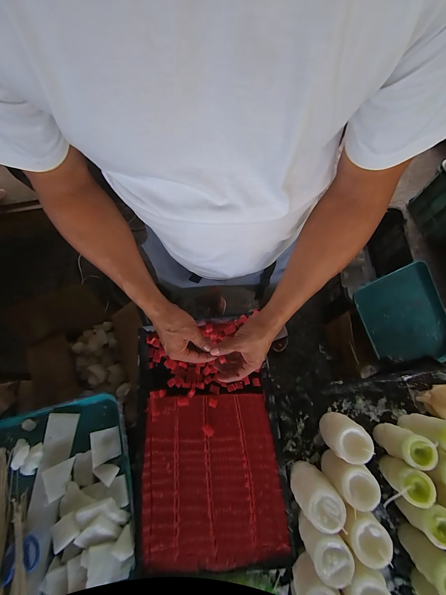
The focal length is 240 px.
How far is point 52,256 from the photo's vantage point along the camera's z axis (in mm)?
1582

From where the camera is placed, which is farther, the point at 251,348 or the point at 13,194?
the point at 13,194

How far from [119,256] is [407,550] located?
2.425 feet

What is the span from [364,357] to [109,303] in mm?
1299

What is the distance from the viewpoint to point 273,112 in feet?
0.579

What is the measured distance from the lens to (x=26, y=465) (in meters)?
0.494

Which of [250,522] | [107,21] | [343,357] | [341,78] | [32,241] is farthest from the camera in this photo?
[32,241]

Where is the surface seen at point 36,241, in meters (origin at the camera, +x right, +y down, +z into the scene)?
(-1.208, -0.363, 1.574)

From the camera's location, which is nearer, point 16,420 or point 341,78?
point 341,78

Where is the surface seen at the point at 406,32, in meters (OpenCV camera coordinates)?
(0.110, -0.158, 0.145)

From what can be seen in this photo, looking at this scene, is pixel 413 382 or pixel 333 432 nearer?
pixel 333 432

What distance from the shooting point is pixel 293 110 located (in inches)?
6.78

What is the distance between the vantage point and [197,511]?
0.474 m

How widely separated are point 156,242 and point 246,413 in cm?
41.2

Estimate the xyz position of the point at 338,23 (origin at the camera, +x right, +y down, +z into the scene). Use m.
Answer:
(0.064, -0.153, 0.136)

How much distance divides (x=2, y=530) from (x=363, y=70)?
2.838 ft

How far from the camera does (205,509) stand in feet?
1.558

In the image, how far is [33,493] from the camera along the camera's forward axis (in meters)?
0.485

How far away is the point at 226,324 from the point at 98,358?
0.568m

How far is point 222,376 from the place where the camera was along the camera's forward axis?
482 mm

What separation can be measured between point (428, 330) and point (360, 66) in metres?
1.265

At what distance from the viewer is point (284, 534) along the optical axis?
0.458m

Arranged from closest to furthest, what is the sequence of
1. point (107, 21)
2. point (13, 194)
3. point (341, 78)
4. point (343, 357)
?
1. point (107, 21)
2. point (341, 78)
3. point (343, 357)
4. point (13, 194)
